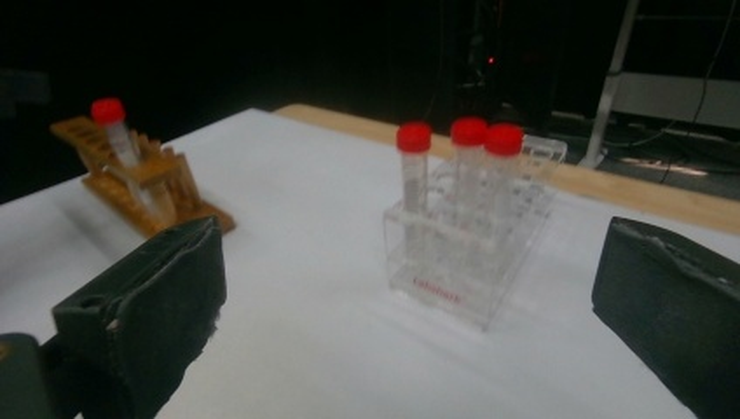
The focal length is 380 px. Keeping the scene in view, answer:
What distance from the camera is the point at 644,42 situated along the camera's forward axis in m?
1.555

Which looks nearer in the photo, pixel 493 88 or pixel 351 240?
pixel 351 240

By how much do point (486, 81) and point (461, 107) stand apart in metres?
0.251

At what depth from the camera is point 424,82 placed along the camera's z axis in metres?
1.555

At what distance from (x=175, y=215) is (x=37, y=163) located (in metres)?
0.809

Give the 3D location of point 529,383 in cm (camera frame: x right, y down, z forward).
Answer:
(9.5, 10.3, 22.3)

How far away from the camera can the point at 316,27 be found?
1548 mm

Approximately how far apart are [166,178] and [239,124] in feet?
1.097

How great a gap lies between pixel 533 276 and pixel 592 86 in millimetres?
2019

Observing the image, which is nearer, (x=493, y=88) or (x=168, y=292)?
(x=168, y=292)

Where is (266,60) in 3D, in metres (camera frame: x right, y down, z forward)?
(-0.384, -0.553, 1.408)

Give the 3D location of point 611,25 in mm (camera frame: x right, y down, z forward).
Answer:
(1117, -846, 1734)

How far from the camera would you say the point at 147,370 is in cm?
6.1

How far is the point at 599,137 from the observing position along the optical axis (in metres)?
1.507

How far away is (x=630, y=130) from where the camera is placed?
71.37 inches

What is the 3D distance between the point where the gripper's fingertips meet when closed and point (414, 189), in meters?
0.134

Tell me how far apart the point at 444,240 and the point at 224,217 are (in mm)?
231

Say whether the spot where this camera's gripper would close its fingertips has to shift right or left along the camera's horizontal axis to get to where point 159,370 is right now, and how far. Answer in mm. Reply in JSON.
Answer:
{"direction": "left", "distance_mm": 44}

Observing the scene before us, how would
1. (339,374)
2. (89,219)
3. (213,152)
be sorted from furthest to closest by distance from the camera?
(213,152), (89,219), (339,374)

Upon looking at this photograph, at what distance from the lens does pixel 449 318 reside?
10.54 inches

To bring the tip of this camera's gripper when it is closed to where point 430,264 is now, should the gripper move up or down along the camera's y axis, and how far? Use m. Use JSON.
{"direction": "down", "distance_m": 0.031}

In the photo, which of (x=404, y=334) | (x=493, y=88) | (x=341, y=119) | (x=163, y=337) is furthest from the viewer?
(x=493, y=88)

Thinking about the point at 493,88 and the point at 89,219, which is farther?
the point at 493,88

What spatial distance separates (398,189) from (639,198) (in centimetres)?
25.4

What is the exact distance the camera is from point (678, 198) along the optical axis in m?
0.393

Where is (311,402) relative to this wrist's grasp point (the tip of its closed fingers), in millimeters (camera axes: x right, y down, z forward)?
(-43, 109, 113)

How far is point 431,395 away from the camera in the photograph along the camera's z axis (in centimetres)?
22.3
